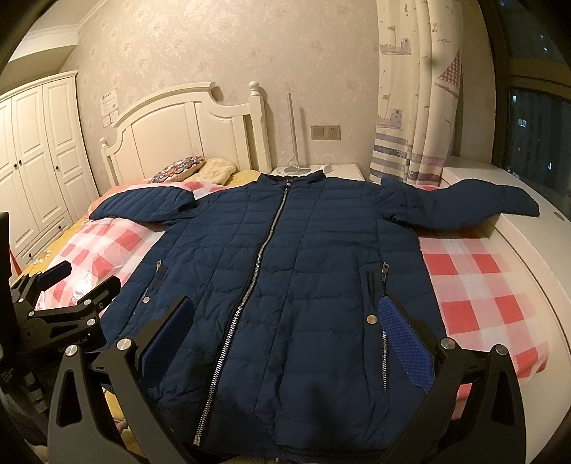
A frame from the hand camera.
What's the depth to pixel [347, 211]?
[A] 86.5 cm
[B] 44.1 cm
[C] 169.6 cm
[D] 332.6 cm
[B]

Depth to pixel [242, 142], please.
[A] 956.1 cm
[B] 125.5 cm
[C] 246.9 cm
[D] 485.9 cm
[B]

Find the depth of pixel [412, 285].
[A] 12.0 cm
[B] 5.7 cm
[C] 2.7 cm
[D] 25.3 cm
[D]

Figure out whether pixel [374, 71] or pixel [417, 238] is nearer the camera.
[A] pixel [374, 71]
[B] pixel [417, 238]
[B]

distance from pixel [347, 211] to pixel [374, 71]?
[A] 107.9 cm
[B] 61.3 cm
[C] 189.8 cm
[A]

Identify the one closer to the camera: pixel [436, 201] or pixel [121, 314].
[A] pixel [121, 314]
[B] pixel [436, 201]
[A]

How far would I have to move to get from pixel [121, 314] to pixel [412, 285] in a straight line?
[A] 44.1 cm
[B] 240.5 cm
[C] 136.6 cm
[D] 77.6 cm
[A]

